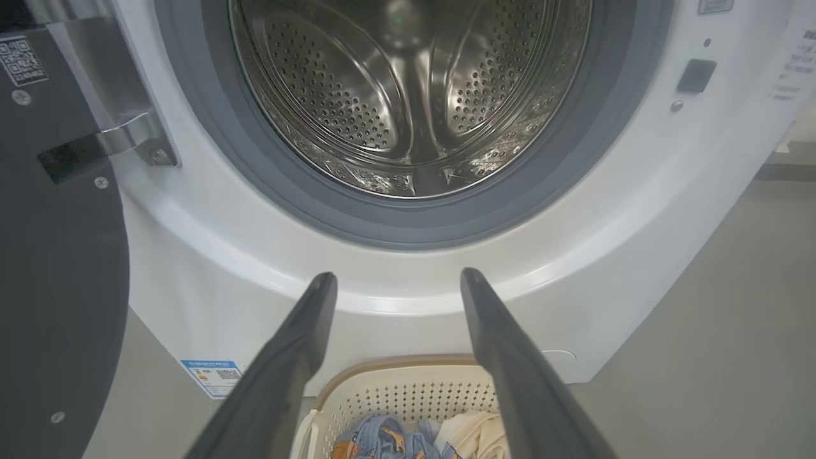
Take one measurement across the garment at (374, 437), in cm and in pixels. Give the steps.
Real size ≈ 10.5 cm
Endpoints: (338, 437), (423, 437)
Size in the image = 423 − 338 = 85 px
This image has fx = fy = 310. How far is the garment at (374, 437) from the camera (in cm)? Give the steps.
Distance = focal length × real size / size in the image = 310 × 10.5 / 85 = 38.3 cm
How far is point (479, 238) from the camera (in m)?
0.300
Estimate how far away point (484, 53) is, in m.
0.518
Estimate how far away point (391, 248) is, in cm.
30.3
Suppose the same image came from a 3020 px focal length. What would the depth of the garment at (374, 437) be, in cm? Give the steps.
Distance = focal length × real size / size in the image = 3020 × 10.5 / 85 = 373.1 cm
